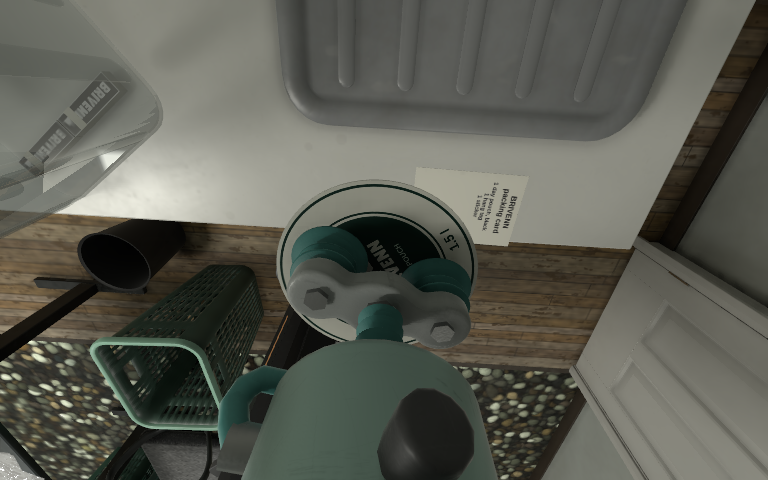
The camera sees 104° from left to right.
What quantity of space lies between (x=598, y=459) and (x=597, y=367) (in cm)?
56.1

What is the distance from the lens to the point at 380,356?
6.2cm

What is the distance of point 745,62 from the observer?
1.044 meters

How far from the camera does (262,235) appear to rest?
1411 mm

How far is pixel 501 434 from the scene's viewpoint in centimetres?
209.4

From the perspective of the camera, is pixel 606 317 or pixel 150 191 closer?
pixel 150 191

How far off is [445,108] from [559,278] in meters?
1.426

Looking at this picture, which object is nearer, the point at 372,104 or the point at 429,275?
the point at 429,275

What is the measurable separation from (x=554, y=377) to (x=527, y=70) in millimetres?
1998

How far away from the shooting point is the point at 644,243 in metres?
1.319

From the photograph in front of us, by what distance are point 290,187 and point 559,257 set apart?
140.2 cm

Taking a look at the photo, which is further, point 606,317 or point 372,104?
point 606,317

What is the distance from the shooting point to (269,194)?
41.6 centimetres

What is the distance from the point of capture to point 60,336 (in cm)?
175.8

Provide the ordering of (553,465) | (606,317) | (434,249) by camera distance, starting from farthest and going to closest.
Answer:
(553,465), (606,317), (434,249)

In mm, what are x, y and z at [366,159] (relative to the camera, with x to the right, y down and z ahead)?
(-23, -104, 390)

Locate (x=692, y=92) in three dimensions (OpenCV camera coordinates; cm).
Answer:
(35.3, -16.9, 34.5)

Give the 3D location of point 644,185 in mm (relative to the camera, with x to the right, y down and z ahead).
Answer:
(342, -72, 396)

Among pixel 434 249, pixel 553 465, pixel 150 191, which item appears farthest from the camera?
pixel 553 465

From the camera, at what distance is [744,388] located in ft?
3.107

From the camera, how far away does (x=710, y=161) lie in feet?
3.847

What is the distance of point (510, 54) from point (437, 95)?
0.271 ft

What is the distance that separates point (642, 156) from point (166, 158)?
2.006 ft
